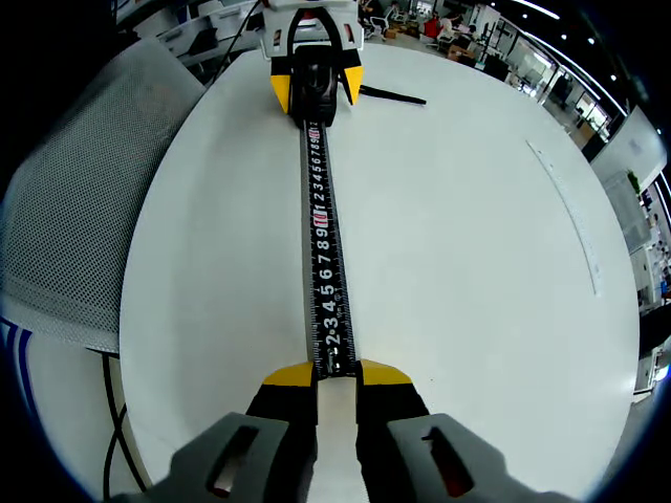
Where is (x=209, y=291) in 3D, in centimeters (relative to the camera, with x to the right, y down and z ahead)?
(-9.2, 2.3, 13.7)

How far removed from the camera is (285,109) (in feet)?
0.642

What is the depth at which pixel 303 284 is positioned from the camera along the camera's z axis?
0.143m

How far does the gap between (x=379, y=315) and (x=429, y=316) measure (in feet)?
0.118

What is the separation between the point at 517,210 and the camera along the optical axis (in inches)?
7.18

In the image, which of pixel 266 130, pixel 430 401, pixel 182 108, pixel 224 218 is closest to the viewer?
pixel 430 401

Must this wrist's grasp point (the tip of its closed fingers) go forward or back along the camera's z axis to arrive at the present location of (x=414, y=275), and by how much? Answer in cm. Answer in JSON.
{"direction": "forward", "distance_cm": 2.4}

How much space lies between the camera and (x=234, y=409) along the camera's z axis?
109 mm

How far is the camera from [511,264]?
157 millimetres

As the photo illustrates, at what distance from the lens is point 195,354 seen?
0.394ft

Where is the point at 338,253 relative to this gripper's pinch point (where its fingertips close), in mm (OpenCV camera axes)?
(-5, -66, 20)

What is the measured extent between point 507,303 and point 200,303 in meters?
0.240

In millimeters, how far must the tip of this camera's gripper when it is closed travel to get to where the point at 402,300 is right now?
54

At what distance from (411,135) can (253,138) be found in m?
0.170

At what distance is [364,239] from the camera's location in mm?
157

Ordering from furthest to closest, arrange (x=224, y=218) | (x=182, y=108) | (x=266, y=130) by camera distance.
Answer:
(x=182, y=108) > (x=266, y=130) > (x=224, y=218)

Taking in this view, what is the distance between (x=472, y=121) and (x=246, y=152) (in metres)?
0.315

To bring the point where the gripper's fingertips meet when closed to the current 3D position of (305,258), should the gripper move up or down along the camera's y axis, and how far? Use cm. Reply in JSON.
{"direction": "up", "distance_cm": 6.2}

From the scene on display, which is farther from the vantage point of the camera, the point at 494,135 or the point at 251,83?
the point at 251,83

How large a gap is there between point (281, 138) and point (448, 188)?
16.9cm

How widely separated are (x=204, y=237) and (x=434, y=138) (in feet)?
0.829

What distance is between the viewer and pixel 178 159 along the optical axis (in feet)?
0.611

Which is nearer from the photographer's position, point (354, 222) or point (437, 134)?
point (354, 222)

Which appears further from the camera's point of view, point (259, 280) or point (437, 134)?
point (437, 134)

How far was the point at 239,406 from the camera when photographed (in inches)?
4.35

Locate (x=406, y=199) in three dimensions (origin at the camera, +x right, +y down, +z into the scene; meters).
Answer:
(0.055, -0.049, 0.173)

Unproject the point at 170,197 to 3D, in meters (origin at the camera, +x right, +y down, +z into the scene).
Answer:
(-0.166, -0.061, 0.166)
